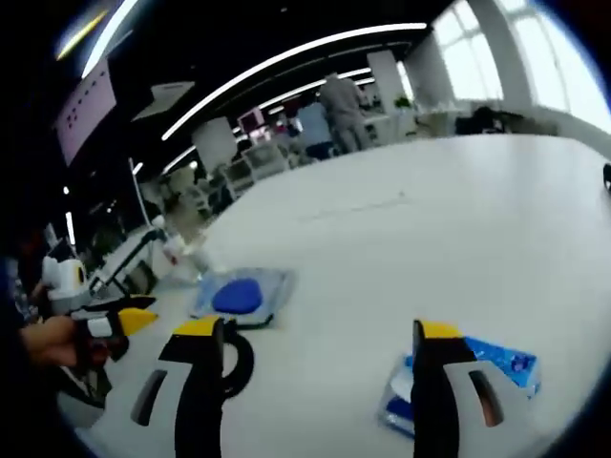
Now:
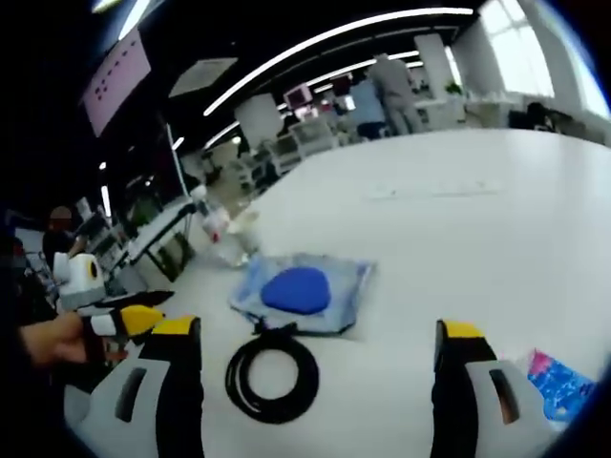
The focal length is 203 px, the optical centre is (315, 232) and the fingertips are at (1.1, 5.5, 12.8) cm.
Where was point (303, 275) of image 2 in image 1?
[242, 284]
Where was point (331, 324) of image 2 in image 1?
[259, 318]
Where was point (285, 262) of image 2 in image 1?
[230, 276]
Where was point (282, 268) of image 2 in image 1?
[227, 281]
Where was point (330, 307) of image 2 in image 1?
[260, 306]
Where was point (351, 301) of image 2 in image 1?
[274, 300]
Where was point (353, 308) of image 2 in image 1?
[275, 305]
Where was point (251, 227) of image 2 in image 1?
[202, 248]
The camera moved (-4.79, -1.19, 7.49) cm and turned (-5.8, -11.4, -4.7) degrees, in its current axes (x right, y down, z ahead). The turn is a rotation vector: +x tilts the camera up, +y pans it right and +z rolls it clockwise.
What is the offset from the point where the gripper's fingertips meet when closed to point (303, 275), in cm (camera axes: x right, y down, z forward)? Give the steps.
Same point in image 1: (242, 284)
Lens distortion: too large to triangulate
Estimated depth ~ 28.5 cm
Right of the camera = (x - centre x) * depth / focal length = (303 - 315) * 28.5 / 203 = -1.7 cm
Down from the camera = (y - centre y) * depth / focal length = (275 - 232) * 28.5 / 203 = 6.0 cm
Offset = (right, down, depth) - fingertips = (-1.7, 6.0, 28.5) - (1.1, 5.5, 12.8) = (-2.8, 0.5, 15.7) cm
Would the fingertips close on that exact spot? no
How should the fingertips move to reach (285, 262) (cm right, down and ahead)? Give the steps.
Same point in image 1: (230, 276)
Lens distortion: too large to triangulate
Estimated depth ~ 32.8 cm
Right of the camera = (x - centre x) * depth / focal length = (285 - 315) * 32.8 / 203 = -4.8 cm
Down from the camera = (y - centre y) * depth / focal length = (262 - 232) * 32.8 / 203 = 4.8 cm
Offset = (right, down, depth) - fingertips = (-4.8, 4.8, 32.8) - (1.1, 5.5, 12.8) = (-5.9, -0.7, 20.0) cm
Would the fingertips close on that exact spot? no
